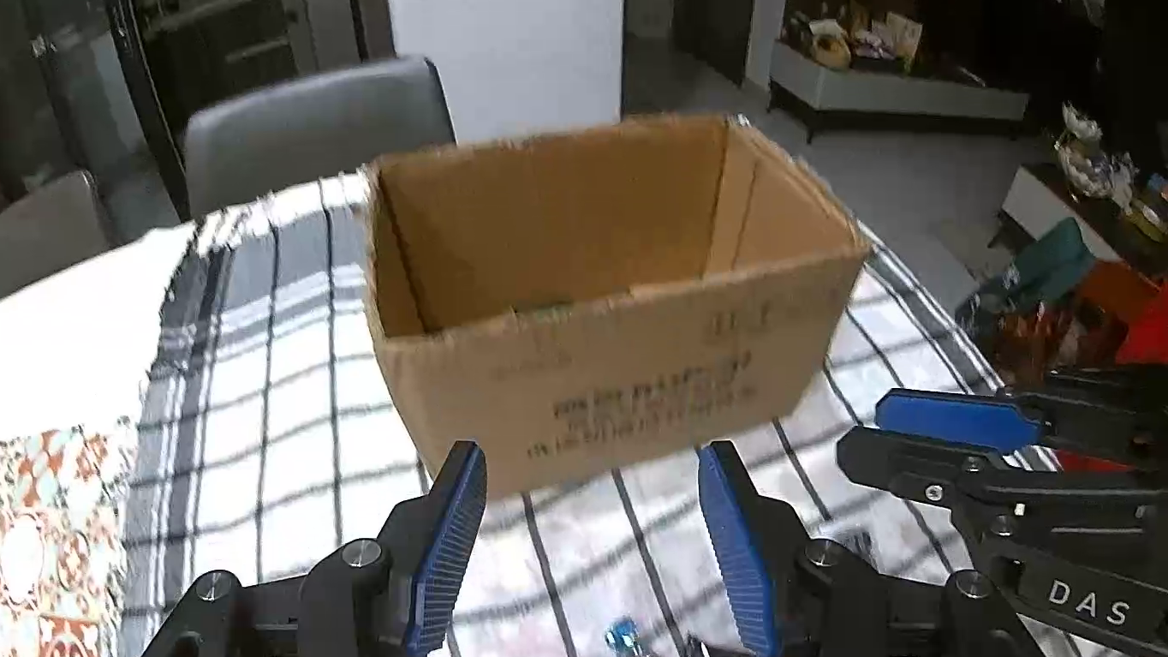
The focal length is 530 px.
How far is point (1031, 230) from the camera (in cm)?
144.0
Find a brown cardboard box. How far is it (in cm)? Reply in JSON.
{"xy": [686, 234], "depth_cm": 38.4}
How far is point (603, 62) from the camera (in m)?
1.326
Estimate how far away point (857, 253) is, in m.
0.227
